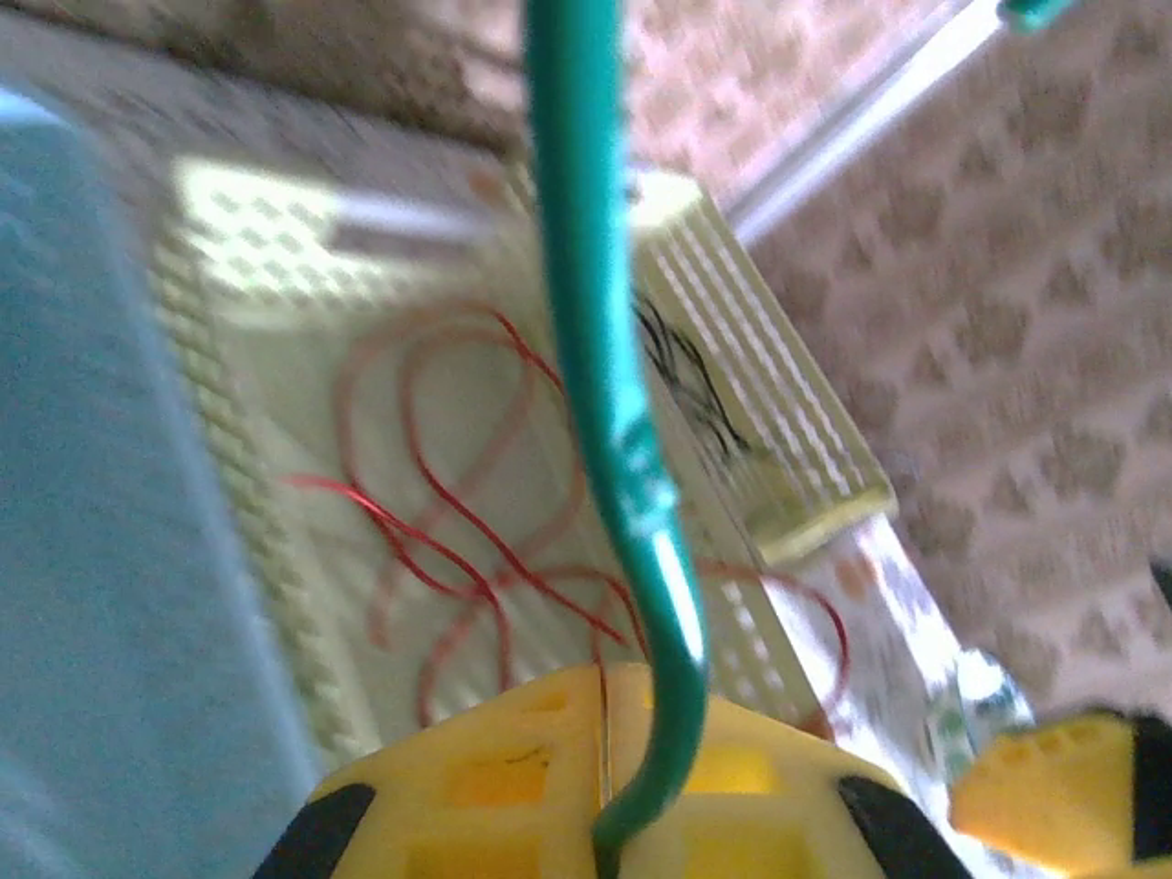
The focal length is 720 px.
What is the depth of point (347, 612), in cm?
28.2
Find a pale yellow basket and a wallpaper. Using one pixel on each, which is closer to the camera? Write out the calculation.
Pale yellow basket: pixel (266, 306), depth ≈ 33.1 cm
Wallpaper: pixel (975, 282), depth ≈ 67.0 cm
Compare the depths: 33.1 < 67.0
Closer: pale yellow basket
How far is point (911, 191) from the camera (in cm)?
70.1
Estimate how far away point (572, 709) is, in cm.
7.8
